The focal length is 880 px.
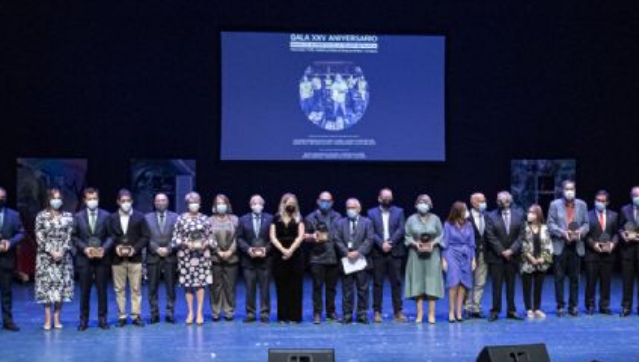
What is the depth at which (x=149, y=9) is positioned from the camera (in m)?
14.2

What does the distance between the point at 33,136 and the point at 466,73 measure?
7.07 metres

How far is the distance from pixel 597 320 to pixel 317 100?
586 centimetres

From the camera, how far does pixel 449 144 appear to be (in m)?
14.6

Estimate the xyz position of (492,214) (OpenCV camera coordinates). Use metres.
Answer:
(2.04, 0.40, 10.31)

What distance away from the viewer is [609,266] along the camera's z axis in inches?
418

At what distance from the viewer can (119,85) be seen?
14.3m

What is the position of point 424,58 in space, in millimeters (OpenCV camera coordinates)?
(1701, -1995, 14274)

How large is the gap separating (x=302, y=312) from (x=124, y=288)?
2.08m

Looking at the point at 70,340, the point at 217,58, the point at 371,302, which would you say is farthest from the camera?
the point at 217,58

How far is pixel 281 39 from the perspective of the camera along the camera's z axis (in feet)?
46.2

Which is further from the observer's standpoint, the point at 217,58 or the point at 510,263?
the point at 217,58

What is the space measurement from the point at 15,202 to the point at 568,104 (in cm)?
919

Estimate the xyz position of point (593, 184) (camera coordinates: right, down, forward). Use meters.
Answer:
(4.68, 0.06, 14.88)

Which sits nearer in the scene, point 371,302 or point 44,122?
point 371,302

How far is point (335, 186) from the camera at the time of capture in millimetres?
14451

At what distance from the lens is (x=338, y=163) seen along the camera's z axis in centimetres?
1445

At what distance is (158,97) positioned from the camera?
1431cm

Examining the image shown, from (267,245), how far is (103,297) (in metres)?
1.93

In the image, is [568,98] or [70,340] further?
[568,98]

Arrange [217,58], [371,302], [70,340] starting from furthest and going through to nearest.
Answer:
[217,58] → [371,302] → [70,340]

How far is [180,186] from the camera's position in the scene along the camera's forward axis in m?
14.2

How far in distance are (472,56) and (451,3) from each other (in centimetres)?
93
